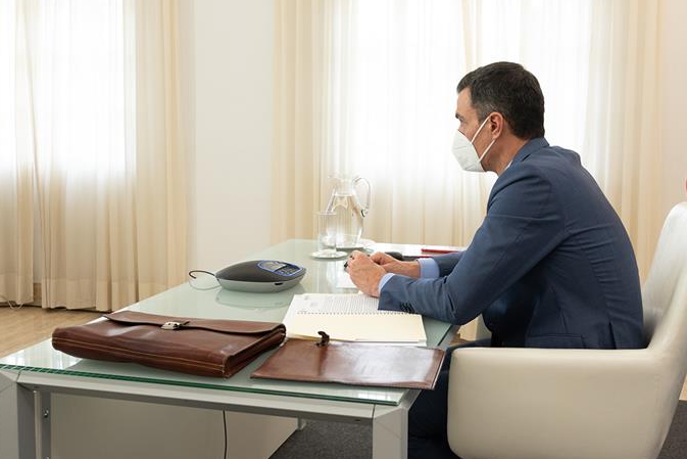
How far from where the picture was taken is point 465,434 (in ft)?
5.70

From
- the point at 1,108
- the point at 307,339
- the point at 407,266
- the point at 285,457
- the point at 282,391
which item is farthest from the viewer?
the point at 1,108

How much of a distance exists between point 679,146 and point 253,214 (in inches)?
91.6

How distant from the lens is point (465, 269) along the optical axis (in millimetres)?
1798

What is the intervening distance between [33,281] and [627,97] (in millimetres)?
3607

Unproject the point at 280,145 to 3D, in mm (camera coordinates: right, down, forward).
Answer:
(-346, -465, 4359)

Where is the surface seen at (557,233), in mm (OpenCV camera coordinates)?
(499, 9, 1813)

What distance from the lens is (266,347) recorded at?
159 centimetres

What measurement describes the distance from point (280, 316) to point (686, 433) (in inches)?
75.2

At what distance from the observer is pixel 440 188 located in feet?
13.5

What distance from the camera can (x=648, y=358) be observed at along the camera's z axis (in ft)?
5.50

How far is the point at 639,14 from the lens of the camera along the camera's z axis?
373 cm

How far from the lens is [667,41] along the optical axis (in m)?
3.78

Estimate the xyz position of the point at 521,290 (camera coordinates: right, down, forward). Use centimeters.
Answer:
(44, 15, 194)

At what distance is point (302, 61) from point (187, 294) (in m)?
2.40

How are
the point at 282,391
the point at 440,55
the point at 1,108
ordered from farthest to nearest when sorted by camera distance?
1. the point at 1,108
2. the point at 440,55
3. the point at 282,391

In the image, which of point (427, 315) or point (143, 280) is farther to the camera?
point (143, 280)

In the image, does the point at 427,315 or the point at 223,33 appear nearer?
the point at 427,315

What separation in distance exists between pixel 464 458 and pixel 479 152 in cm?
80

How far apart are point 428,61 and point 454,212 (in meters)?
0.80

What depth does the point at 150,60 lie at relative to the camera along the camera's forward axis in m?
4.50

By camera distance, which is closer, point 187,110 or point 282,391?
point 282,391

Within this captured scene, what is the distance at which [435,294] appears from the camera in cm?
181
